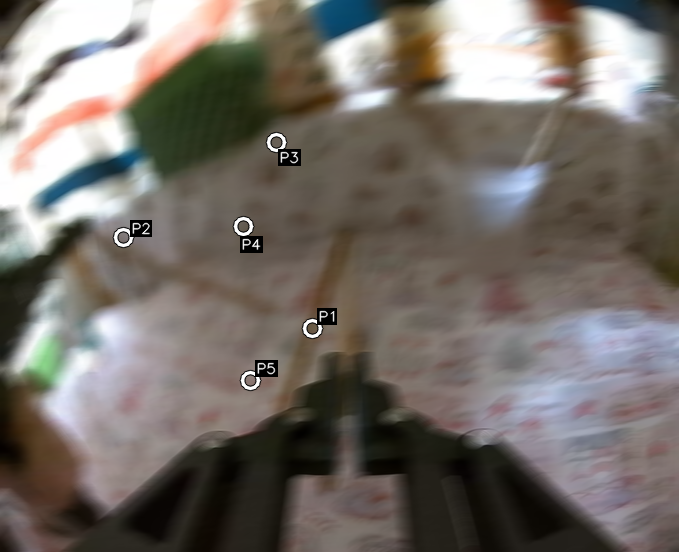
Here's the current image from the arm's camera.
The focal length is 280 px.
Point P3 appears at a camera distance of 267 mm.
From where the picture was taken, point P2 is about 434 mm away.
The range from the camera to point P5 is 208 mm.
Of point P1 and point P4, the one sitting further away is point P4.
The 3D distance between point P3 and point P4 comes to 129 mm.
